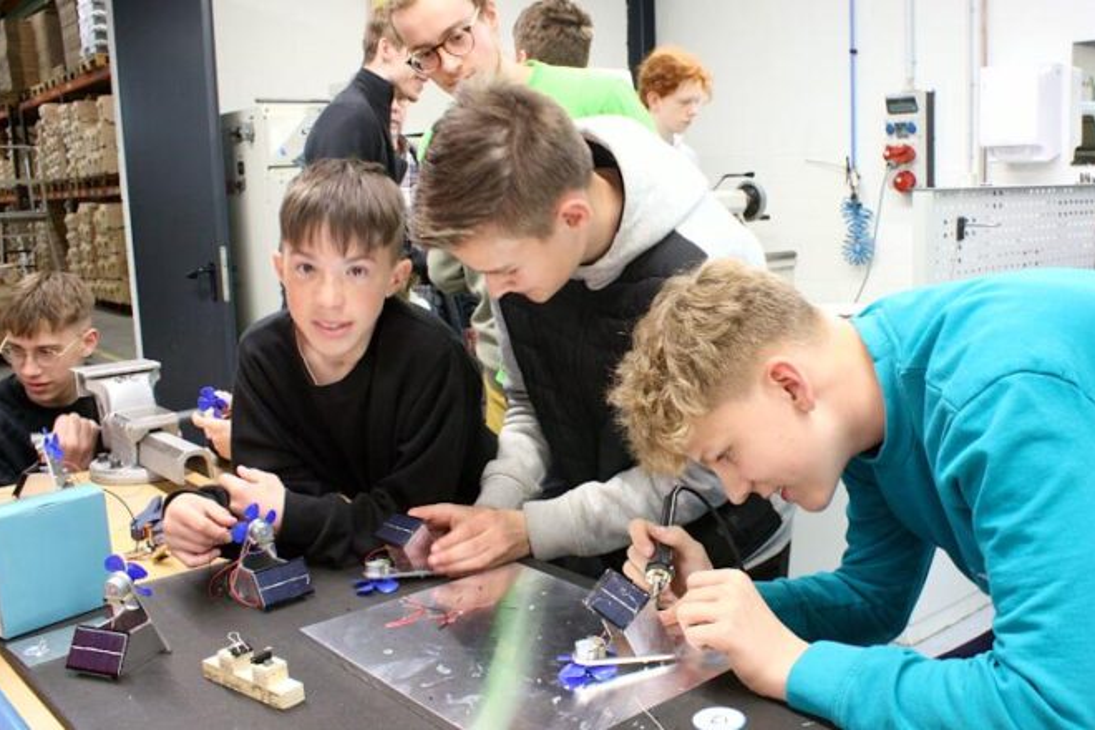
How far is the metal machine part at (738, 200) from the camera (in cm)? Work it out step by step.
Opposite edges: (715, 191), (765, 191)
Physical span: about 20.0 cm
Span in the image = 765 - 715 = 50 px
Focal length: about 1040 px
Distance = focal length * physical span / span in the image = 1040 * 20.0 / 50 = 416.0 cm
